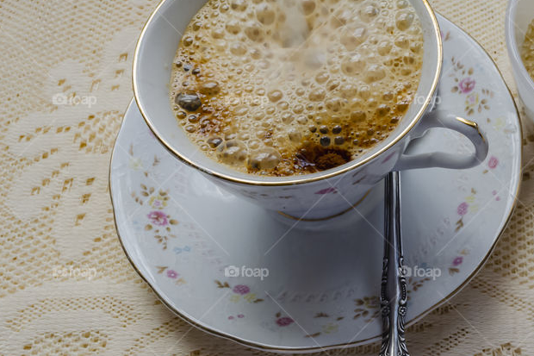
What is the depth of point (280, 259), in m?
0.394
